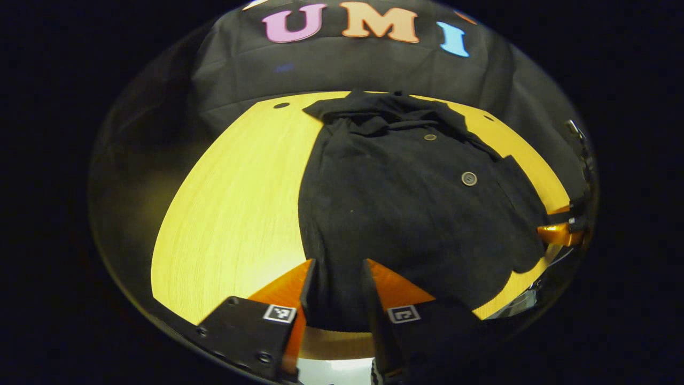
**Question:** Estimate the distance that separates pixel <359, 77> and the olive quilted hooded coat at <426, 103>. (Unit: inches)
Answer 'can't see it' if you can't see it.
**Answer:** can't see it

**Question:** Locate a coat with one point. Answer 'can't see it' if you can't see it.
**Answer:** <406, 214>

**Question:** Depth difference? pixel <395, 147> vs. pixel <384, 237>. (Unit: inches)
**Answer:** Depth difference is 3.5 inches.

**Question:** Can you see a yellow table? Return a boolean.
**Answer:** true

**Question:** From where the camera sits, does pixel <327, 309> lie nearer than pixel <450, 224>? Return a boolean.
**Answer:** true

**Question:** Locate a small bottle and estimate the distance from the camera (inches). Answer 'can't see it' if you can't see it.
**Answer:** can't see it

